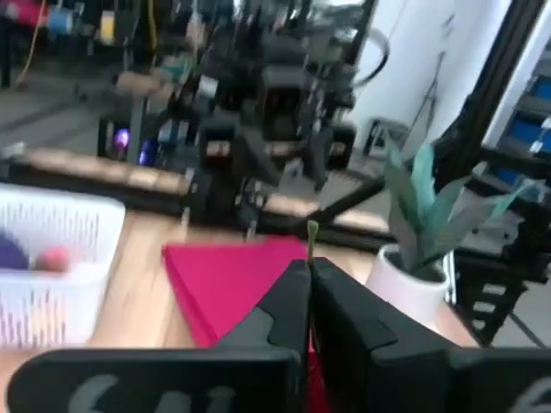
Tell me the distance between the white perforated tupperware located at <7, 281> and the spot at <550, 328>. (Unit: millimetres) 2873 millimetres or so.
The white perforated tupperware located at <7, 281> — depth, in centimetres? The white perforated tupperware located at <7, 281> sits about 27.5 centimetres away.
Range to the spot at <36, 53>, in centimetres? Estimated at 425.6 centimetres.
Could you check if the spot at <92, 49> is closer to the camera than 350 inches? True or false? true
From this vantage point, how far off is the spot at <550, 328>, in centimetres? Close to 229.6 centimetres.
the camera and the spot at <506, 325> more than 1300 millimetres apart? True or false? true
